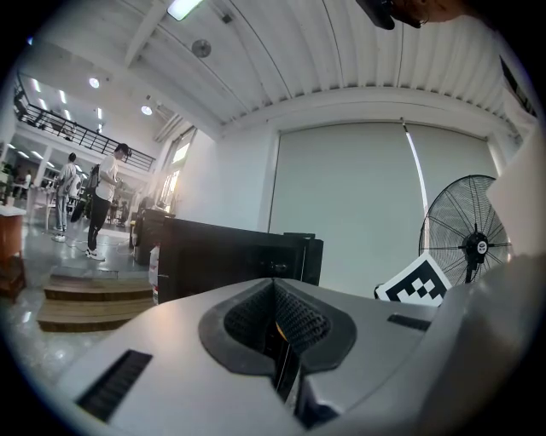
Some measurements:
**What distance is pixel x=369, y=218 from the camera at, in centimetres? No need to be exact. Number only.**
120

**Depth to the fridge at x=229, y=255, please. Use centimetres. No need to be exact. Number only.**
29

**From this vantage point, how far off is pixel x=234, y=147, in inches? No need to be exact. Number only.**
79

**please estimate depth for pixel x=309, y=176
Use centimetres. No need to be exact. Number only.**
158

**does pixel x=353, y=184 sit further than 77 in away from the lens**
no

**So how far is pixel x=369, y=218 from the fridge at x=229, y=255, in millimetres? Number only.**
1465

